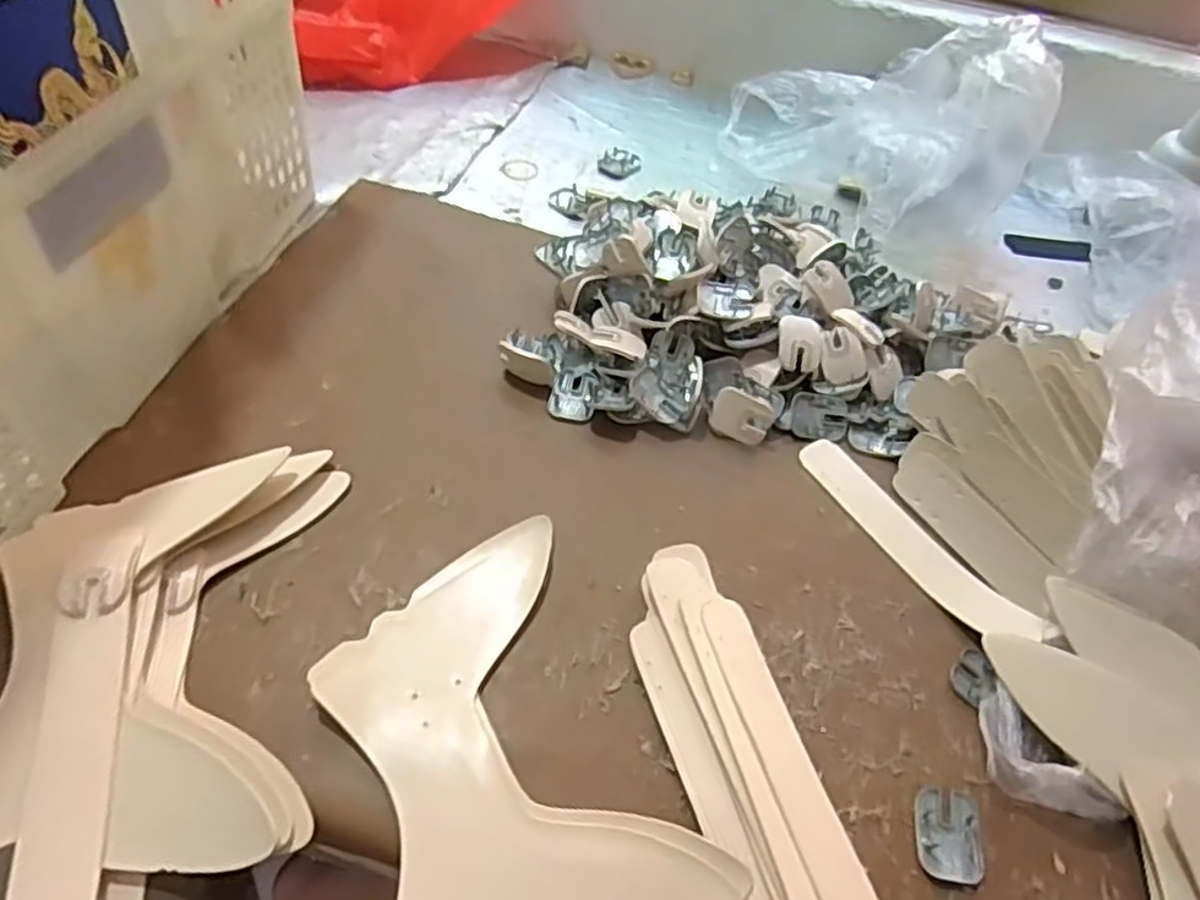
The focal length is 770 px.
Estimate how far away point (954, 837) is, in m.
0.359
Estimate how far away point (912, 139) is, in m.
0.605
